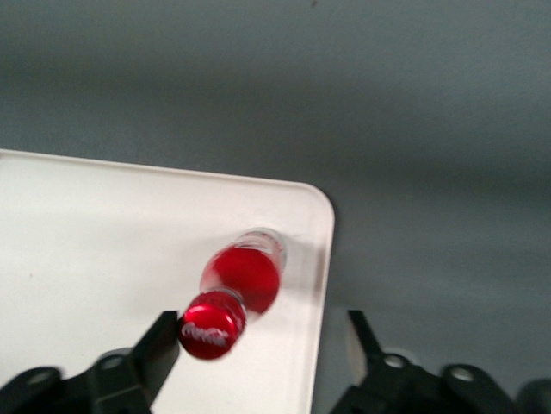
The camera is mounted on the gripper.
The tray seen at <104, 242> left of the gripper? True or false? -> true
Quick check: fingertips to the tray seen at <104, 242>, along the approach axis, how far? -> 18.8 cm.
